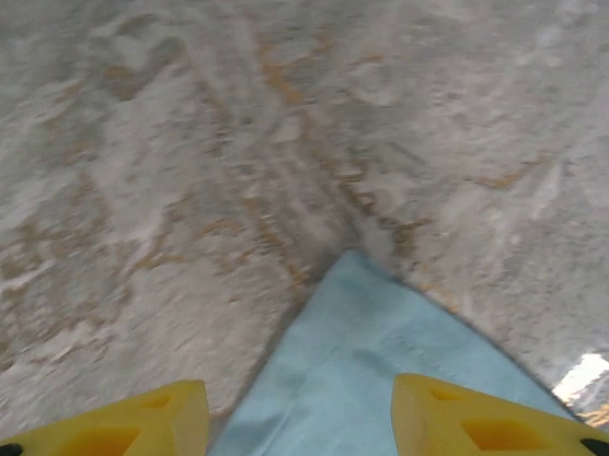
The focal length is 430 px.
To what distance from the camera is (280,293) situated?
127 millimetres

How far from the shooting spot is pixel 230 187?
12.3 cm

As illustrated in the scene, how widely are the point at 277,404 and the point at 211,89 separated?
0.097m

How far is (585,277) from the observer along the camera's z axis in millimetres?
112

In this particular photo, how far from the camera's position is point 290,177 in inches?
4.73

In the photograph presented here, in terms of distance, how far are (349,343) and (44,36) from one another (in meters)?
0.128

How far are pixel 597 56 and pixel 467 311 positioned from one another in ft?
0.231

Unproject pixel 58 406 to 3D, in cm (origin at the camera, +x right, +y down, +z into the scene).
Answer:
(-8.7, 6.3, 14.7)

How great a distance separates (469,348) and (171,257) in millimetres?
91

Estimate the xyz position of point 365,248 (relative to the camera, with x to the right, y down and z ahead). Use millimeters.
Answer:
(17, 6, 120)

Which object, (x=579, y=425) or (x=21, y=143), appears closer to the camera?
(x=579, y=425)

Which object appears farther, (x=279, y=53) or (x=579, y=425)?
(x=279, y=53)

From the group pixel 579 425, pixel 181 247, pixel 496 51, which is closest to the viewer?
pixel 579 425

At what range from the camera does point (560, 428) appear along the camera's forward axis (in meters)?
0.067

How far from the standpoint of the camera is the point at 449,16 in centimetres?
10.7

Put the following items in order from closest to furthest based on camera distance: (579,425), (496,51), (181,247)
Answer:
1. (579,425)
2. (496,51)
3. (181,247)

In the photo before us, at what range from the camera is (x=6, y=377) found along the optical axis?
0.149m

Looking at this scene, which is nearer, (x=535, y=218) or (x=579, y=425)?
(x=579, y=425)

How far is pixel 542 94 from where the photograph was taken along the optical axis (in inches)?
4.19

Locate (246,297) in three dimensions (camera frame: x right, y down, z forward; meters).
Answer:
(-0.017, 0.021, 0.128)

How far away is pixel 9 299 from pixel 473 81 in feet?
0.523

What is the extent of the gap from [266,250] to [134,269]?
0.044 metres

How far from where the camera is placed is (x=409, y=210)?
0.382 ft
